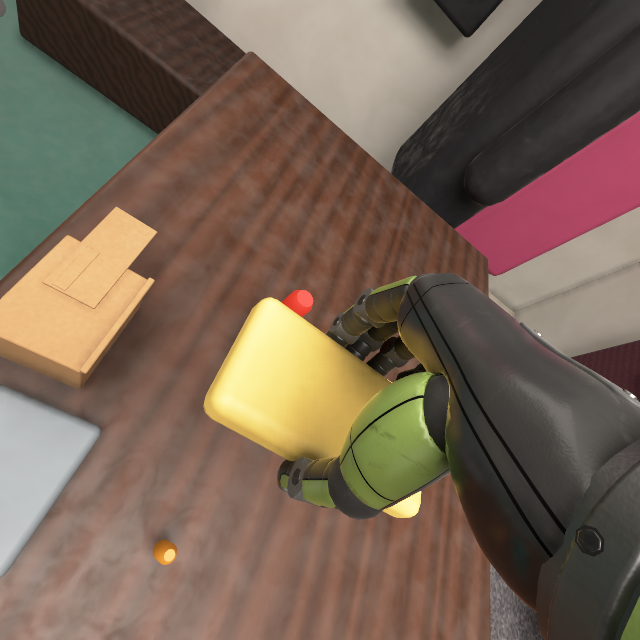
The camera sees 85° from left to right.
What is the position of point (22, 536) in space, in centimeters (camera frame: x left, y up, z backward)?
(26.6, -19.3, -31.1)

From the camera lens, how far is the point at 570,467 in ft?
0.202

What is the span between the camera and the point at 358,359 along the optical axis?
203 mm

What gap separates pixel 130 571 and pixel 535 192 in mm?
1847

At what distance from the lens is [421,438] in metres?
0.092

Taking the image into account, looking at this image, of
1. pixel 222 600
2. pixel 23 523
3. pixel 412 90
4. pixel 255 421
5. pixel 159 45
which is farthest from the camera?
pixel 412 90

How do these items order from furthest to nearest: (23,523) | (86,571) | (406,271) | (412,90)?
(412,90) > (406,271) > (86,571) > (23,523)

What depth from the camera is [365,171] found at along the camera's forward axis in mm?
870

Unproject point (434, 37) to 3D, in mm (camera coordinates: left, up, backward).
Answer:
(-467, 1153, -1419)

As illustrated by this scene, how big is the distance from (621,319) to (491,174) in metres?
1.601

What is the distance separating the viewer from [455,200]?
1043 millimetres

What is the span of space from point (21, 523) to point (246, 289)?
1.203 ft

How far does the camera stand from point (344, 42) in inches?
59.59

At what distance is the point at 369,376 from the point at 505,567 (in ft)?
0.439

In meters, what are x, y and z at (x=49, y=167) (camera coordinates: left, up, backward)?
(0.917, 0.517, -1.179)

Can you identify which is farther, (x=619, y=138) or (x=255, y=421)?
(x=619, y=138)

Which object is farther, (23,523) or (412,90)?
(412,90)

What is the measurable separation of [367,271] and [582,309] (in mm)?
1988

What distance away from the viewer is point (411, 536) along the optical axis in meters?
0.554

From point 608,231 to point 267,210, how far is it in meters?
2.059

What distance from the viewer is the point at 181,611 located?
1.199ft

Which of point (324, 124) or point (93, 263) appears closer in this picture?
point (93, 263)

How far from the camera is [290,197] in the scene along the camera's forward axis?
68.6 cm
